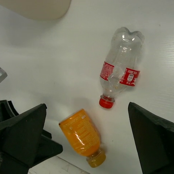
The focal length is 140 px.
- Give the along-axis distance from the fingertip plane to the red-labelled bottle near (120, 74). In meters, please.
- 0.105 meters.
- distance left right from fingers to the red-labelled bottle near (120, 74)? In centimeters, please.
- Right by 5.7 centimeters.
